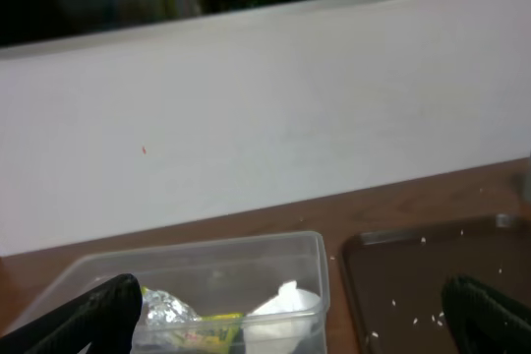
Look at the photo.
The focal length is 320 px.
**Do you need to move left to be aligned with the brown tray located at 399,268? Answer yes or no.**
No

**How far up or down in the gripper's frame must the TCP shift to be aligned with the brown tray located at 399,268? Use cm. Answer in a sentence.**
For the arm to point straight at the brown tray located at 399,268, its up/down shift in gripper coordinates is 24 centimetres down.

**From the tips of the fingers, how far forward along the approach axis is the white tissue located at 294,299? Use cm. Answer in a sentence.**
Looking down the gripper's axis, the fingertips are behind the white tissue located at 294,299 by 21 centimetres.

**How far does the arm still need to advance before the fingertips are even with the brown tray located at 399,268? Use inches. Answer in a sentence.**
Measured along the approach axis, the fingertips are short of the brown tray located at 399,268 by 11 inches.

